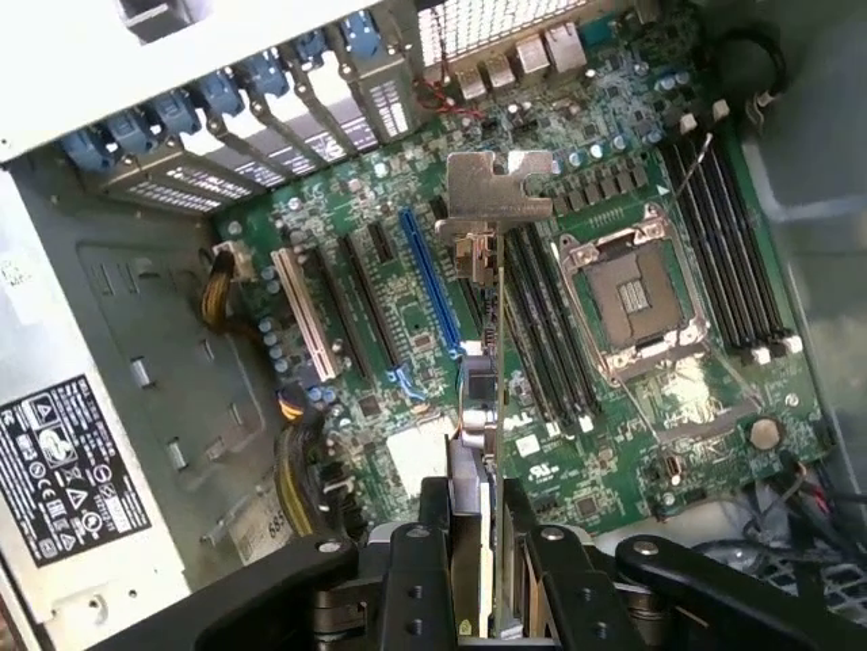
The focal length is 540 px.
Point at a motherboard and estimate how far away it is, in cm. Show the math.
Pixel: (660, 383)
Edge pixels: (307, 395), (763, 217)
Size in the image = √((763 - 307)² + (395 - 217)²) = 490 px
True size ≈ 30.5 cm
Depth = focal length × true size / size in the image = 540 × 30.5 / 490 = 33.6 cm
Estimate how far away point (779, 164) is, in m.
0.301
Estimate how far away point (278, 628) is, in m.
0.088
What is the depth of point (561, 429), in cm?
32.8
